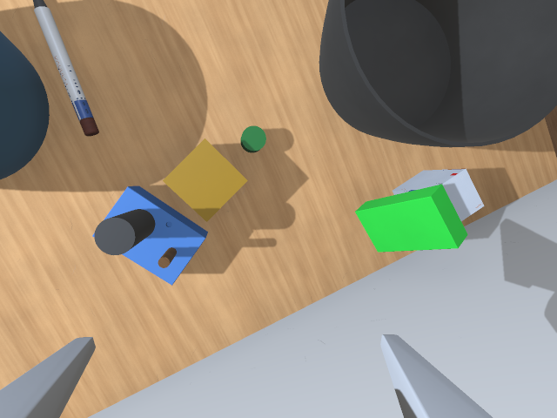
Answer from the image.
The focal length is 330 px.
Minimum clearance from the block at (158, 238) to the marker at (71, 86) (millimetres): 62
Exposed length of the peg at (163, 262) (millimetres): 39
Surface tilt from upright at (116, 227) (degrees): 90
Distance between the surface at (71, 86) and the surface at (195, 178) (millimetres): 148
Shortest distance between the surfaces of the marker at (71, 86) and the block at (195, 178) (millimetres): 81
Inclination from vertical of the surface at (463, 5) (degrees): 13
